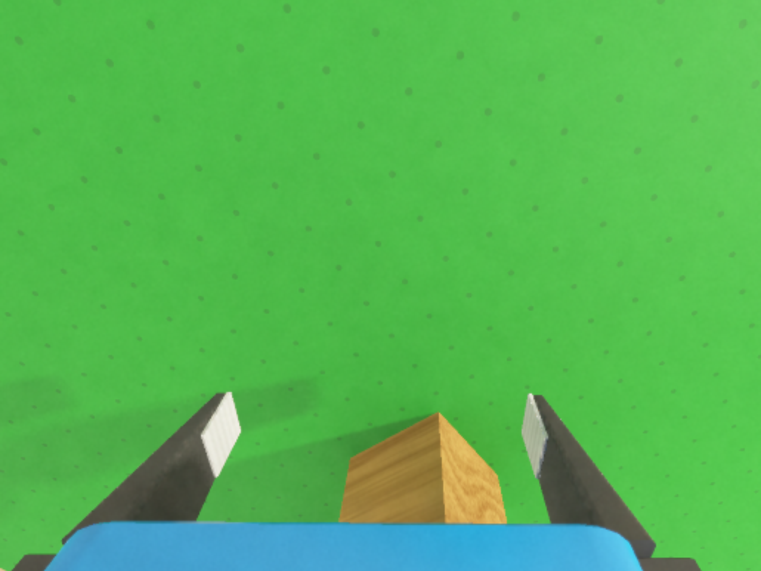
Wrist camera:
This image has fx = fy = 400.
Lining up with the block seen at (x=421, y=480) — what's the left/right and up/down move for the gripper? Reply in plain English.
Needs 0.013 metres right and 0.038 metres down to point at the block seen at (x=421, y=480).

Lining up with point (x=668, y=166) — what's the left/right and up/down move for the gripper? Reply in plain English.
Needs 0.087 metres right and 0.067 metres up to point at point (x=668, y=166).

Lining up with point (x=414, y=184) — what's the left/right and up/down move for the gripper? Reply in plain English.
Needs 0.010 metres right and 0.061 metres up to point at point (x=414, y=184).

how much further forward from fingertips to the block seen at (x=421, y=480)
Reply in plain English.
0.006 metres more.

